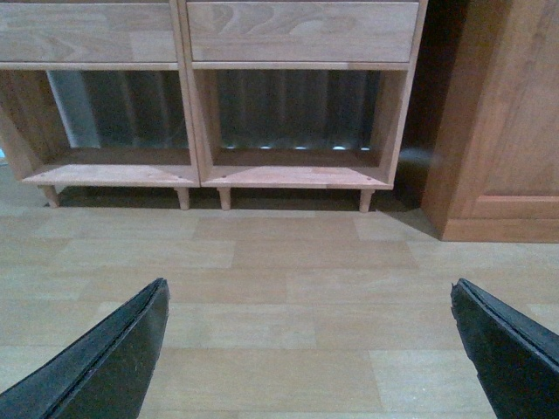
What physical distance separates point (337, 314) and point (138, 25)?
865mm

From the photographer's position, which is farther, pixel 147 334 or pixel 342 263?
pixel 342 263

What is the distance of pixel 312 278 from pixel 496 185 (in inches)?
22.07

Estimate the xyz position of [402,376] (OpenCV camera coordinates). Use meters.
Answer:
(0.231, 0.307, 0.649)

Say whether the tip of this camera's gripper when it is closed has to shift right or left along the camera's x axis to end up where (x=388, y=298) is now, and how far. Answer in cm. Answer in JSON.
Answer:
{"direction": "right", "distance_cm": 24.8}

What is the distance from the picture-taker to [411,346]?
0.70 metres

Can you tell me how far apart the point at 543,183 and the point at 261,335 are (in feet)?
2.77

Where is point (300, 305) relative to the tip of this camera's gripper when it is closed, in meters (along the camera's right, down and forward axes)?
(0.040, 0.191, 0.700)

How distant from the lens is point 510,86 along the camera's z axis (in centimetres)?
80.4

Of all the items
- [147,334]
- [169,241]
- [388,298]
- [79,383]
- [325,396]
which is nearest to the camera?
[79,383]

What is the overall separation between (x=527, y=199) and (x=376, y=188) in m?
0.41

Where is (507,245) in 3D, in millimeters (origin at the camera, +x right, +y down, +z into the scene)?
(660, 94, 999)

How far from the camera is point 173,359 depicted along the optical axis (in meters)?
0.68

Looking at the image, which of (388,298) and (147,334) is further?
(388,298)

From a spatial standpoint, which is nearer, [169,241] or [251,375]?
[251,375]

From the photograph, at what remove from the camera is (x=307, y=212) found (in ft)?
3.65

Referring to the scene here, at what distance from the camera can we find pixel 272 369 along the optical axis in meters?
0.67

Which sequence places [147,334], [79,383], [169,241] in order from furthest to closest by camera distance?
[169,241] → [147,334] → [79,383]

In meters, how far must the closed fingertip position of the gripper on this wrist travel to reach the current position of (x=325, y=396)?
0.61

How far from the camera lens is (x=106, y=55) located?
91.9cm

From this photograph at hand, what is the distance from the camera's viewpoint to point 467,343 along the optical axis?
0.09m

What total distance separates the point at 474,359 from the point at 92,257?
3.336ft

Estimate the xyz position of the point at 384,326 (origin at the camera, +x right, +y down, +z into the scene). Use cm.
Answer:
(22.7, 24.5, 74.6)

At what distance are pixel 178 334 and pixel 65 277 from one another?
370 mm

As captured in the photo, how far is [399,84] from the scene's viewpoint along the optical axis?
99.3 cm

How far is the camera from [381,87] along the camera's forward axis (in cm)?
113.8

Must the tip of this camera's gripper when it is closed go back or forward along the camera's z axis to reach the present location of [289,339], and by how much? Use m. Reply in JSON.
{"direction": "forward", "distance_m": 0.620}
